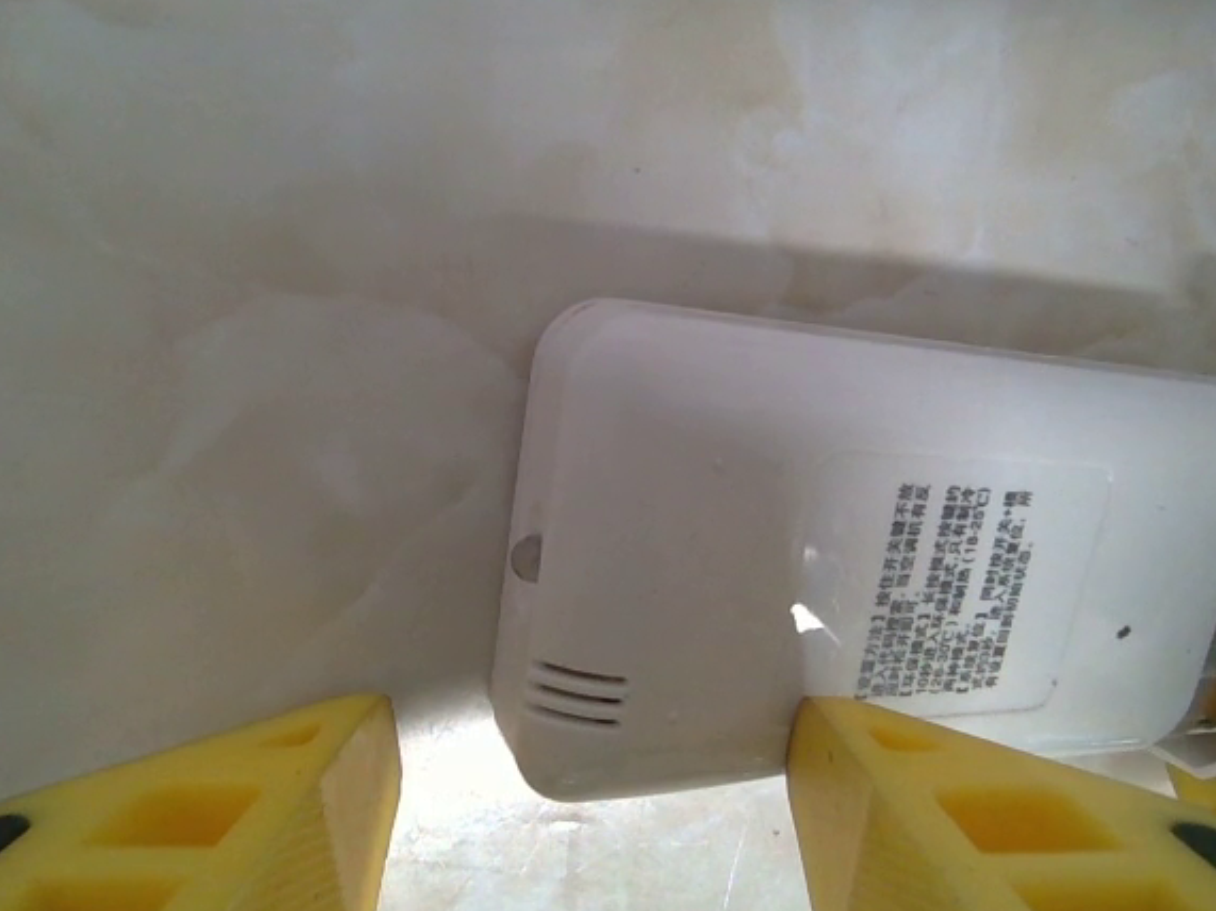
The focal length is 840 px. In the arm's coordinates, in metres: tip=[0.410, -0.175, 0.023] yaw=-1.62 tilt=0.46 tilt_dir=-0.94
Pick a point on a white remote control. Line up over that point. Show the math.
White remote control: at (774, 552)
Going straight down, the gripper lands at: (595, 736)
Error right in the picture ≈ 0.016 m
Error up in the picture ≈ 0.023 m
Picture right, in the arm's axes = (cos(yaw), sin(yaw)) = (cos(-1.62), sin(-1.62)) = (-0.049, -0.999)
Picture up, in the arm's axes = (-sin(yaw), cos(yaw)) = (0.999, -0.049)
Move = error right × picture right + error up × picture up = 0.016 × (-0.049, -0.999) + 0.023 × (0.999, -0.049) = (0.022, -0.017) m
Goal = tip + move = (0.410, -0.175) + (0.022, -0.017) = (0.432, -0.192) m
Distance to move = √(0.022² + (-0.017)²) = 0.028 m
Lined up already (within 0.02 m)? 0.028 ≥ 0.02, so no
